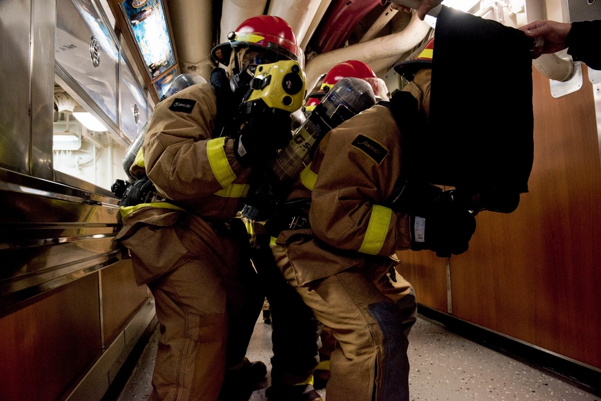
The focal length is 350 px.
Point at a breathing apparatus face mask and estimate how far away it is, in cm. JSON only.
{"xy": [247, 66], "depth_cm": 140.2}
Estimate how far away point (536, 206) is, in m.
1.651
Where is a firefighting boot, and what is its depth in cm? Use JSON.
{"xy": [246, 373], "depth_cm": 159.8}
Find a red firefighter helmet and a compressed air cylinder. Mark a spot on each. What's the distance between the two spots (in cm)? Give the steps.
Red firefighter helmet: at (261, 41), depth ≈ 146.6 cm
Compressed air cylinder: at (323, 123), depth ≈ 124.1 cm
Offset in the image plane ≈ 45.6 cm
Depth offset = 146.6 - 124.1 = 22.5 cm
Total distance = sqrt(offset in the image plane^2 + depth offset^2) = sqrt(45.6^2 + 22.5^2) = 50.8 cm
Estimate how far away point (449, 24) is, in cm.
114.0
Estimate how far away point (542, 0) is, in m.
1.549
